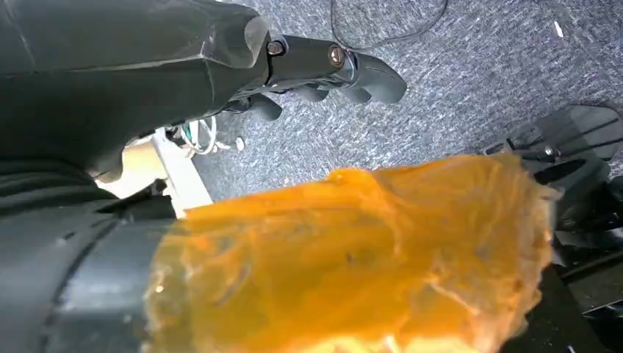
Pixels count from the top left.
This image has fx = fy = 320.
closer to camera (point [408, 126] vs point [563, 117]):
Point [563, 117]
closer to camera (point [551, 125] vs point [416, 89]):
Point [551, 125]
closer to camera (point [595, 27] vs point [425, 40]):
Point [595, 27]
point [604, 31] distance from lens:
18.1 inches
